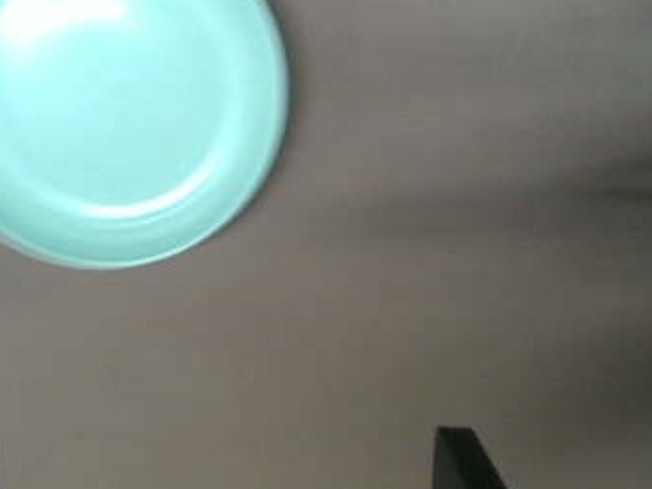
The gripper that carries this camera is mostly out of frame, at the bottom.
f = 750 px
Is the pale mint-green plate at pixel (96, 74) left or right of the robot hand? left
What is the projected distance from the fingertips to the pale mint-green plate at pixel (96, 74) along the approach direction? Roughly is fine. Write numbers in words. twenty-six centimetres
